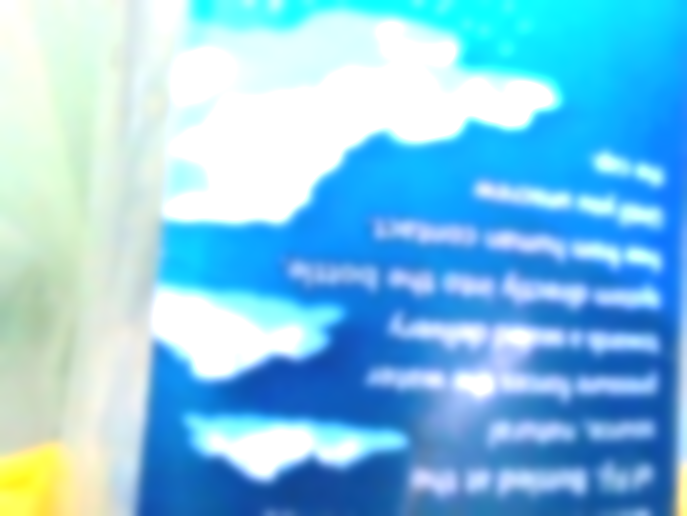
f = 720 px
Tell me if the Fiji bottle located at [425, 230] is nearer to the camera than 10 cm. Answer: Yes.
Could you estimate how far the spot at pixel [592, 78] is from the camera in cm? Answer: Roughly 5.5 cm from the viewpoint.
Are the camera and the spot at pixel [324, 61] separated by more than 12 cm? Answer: No.
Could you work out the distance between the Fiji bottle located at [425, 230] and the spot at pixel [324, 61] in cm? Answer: The distance is about 1.4 cm.
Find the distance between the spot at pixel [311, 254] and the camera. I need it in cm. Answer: The spot at pixel [311, 254] sits about 5.0 cm away.
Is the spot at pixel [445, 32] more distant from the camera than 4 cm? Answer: Yes.
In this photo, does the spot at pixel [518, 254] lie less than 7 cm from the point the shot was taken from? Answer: Yes.
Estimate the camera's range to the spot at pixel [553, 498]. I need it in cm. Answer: I'd say 5.4 cm.
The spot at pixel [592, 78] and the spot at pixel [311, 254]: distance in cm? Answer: roughly 2.6 cm
